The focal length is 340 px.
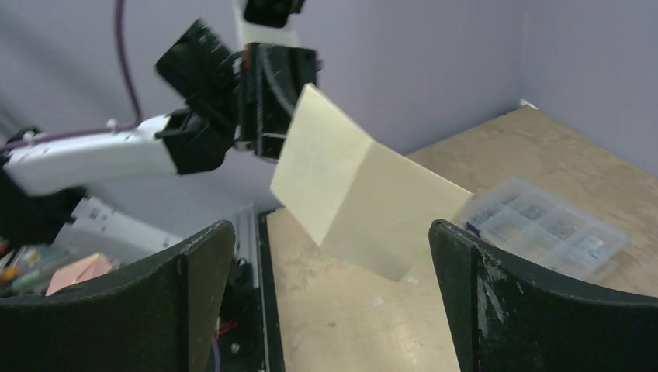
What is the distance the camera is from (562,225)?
521 millimetres

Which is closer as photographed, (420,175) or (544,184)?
(420,175)

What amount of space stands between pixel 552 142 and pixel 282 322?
0.66 m

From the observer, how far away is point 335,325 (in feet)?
1.86

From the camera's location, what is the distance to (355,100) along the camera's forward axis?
0.76 metres

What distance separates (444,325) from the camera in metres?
0.51

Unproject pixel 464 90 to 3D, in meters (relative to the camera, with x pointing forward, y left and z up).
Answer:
(0.811, -0.312, 0.243)

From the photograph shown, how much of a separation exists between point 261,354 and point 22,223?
384mm

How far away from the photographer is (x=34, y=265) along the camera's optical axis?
1.07 meters

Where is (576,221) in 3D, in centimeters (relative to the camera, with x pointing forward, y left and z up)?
(51.9, -37.5, -4.8)

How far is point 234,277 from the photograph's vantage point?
642 millimetres

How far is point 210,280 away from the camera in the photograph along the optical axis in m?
0.12

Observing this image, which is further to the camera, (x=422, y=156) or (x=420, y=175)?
(x=422, y=156)

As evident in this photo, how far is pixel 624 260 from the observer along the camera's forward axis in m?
0.49

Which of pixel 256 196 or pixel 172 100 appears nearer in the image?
pixel 172 100

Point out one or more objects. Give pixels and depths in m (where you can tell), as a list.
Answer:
- letter (357,193): 0.234 m
- clear compartment box (544,225)

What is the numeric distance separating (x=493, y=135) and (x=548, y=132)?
4.38 inches

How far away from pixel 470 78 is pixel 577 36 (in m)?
0.22
